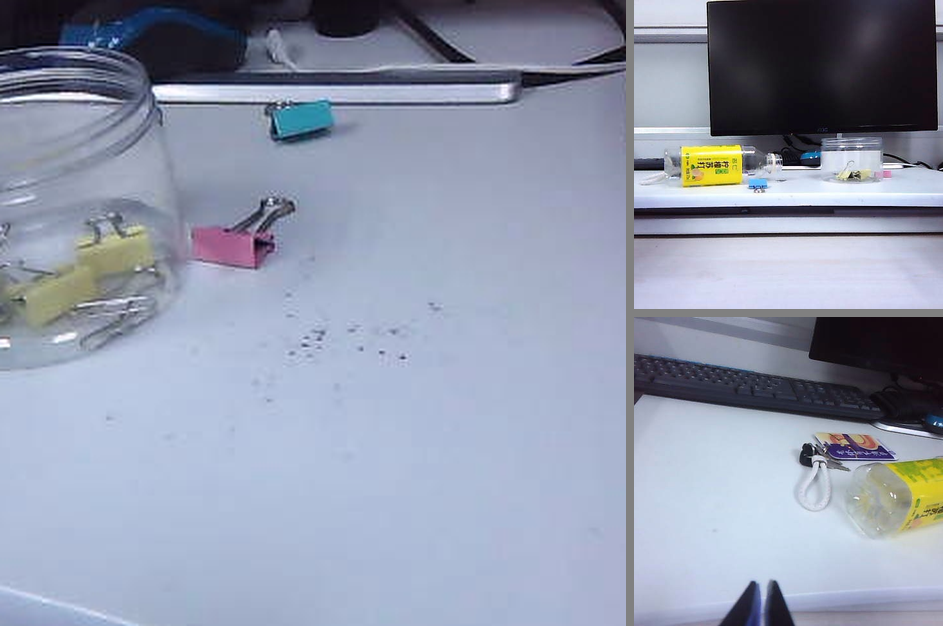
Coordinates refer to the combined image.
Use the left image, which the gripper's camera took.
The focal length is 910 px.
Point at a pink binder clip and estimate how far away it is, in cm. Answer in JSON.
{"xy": [236, 242], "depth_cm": 31.9}
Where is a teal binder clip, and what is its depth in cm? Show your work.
Position in the image: (301, 117)
Endpoints: (270, 123), (334, 120)
Span in pixels = √((334 − 270)² + (123 − 120)²) = 64 px
True span ≈ 2.9 cm
Depth = focal length × true span ÷ span in pixels = 910 × 2.9 ÷ 64 = 41.2 cm
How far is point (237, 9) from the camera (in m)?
0.508
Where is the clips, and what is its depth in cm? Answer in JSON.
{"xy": [67, 285], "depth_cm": 27.7}
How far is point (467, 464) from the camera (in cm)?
23.2
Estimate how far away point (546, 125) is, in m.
0.392
